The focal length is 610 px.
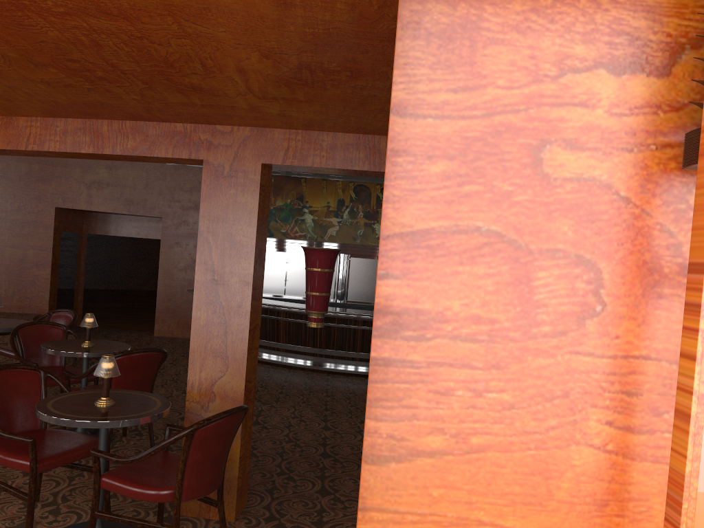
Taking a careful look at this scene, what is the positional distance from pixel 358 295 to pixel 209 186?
9831 mm

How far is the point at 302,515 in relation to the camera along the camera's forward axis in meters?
3.64

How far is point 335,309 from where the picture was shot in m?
10.4

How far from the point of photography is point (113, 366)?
10.1 ft

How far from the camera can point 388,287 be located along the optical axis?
94 centimetres

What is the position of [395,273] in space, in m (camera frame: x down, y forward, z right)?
(0.00, 0.94, 0.07)

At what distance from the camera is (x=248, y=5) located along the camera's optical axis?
1.72 meters

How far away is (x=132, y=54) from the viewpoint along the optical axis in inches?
88.9

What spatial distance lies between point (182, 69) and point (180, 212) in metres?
10.6

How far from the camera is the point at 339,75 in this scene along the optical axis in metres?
2.31

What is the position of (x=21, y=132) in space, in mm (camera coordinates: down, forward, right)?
(-846, 3680, -1994)

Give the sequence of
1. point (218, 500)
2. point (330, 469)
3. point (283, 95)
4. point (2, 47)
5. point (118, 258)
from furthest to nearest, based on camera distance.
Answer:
point (118, 258), point (330, 469), point (218, 500), point (283, 95), point (2, 47)

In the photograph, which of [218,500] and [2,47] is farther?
[218,500]

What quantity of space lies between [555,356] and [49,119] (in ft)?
11.8

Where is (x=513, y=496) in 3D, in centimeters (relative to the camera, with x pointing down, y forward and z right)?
(35, 94, 25)

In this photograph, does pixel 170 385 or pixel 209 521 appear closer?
pixel 209 521

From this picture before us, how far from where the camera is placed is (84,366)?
469cm

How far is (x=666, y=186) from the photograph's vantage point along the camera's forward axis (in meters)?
0.93

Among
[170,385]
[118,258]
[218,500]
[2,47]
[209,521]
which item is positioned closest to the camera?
[2,47]

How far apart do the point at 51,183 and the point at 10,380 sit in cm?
928

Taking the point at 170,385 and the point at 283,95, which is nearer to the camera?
the point at 283,95

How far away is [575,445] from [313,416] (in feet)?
16.8

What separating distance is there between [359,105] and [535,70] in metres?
1.89
